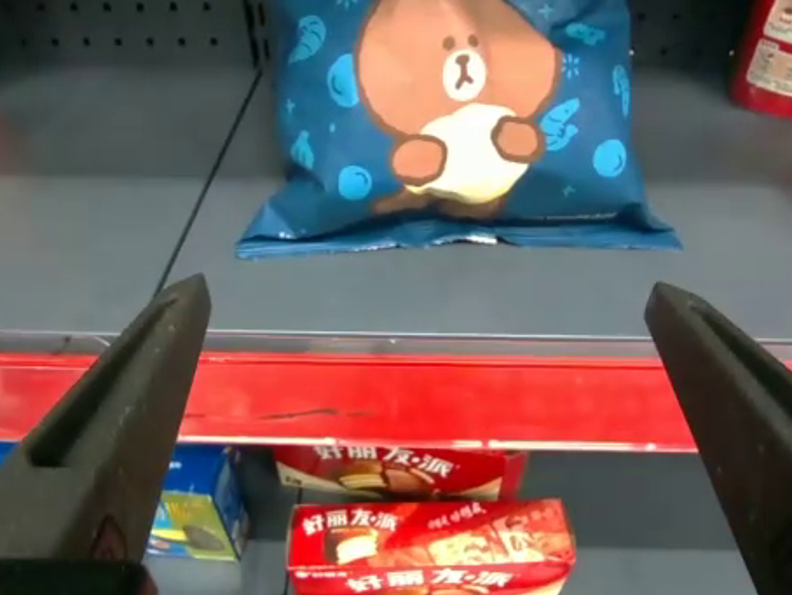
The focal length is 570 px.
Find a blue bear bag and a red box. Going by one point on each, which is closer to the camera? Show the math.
Blue bear bag: at (454, 98), depth ≈ 24.0 cm
Red box: at (423, 557), depth ≈ 47.7 cm
Comparison: 24.0 < 47.7
Closer to the camera: blue bear bag
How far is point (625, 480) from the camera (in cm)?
58.8
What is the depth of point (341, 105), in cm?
25.2
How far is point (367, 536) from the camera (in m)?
0.488
